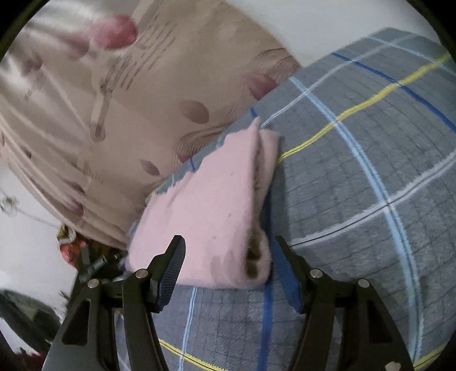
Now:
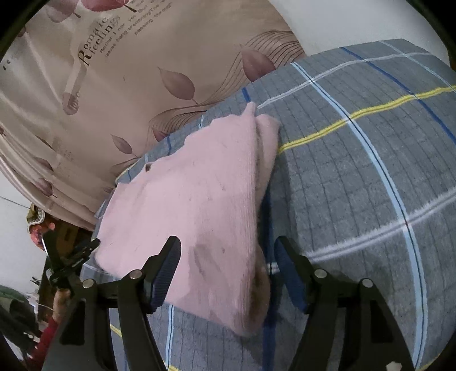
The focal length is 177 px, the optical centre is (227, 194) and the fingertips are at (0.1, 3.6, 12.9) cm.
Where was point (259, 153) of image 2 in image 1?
[260, 163]
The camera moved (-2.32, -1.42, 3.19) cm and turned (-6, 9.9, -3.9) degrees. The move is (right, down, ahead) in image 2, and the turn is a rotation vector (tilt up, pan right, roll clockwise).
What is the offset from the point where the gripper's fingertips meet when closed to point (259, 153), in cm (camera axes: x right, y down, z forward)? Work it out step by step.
Match in image 1: (260, 163)
Lens distortion: small
With the camera's turn undone = (260, 163) rotated by (6, -9.9, 3.9) degrees = (232, 146)
Disparity in x = 232 - 259 = -27 px
Pixels from centre = 232 - 227 = 5 px
Depth = (focal length * move right - pixels from centre * move ahead) / disparity = (177 * (-2.32) - 5 * 3.19) / (-27) = (-410.64 - 15.95) / (-27) = -426.59 / (-27) = 15.8 cm
Right of the camera = (x - centre x) * depth / focal length = (259 - 227) * 15.8 / 177 = 2.9 cm
Down from the camera = (y - centre y) * depth / focal length = (153 - 194) * 15.8 / 177 = -3.7 cm
From the fingertips = (right, down, depth) - fingertips = (2.9, -3.7, 15.8) - (0.1, 3.6, 12.9) = (2.8, -7.3, 2.9) cm
Between the fingers? no
